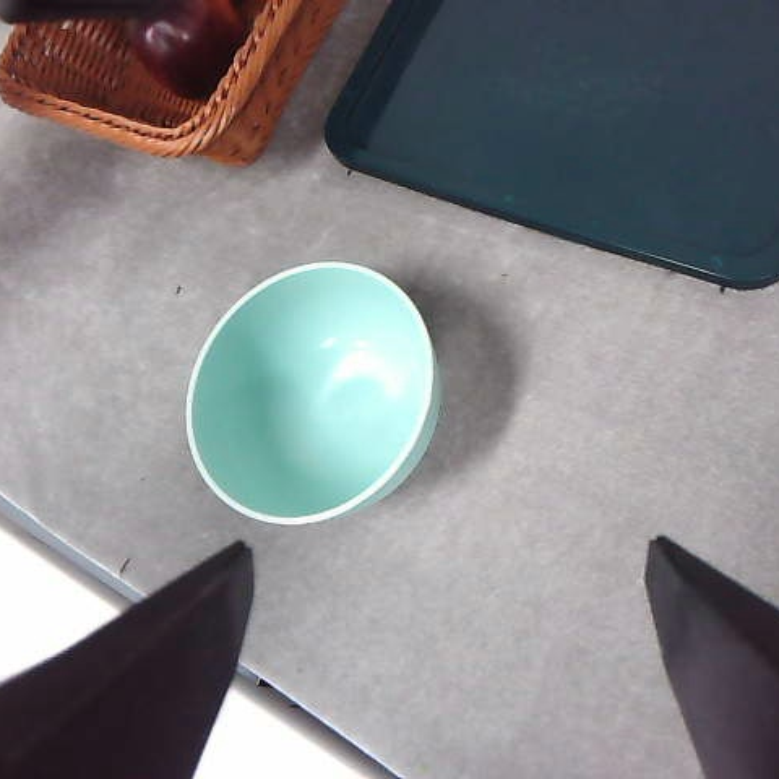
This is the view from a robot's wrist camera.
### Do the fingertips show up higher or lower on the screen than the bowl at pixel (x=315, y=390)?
Lower.

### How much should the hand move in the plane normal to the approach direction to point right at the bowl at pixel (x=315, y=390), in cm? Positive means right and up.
(-6.9, -6.5)

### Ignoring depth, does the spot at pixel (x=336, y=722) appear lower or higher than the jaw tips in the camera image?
Lower.

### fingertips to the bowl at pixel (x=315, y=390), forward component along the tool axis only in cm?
24.4

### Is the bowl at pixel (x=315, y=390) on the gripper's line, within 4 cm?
No.

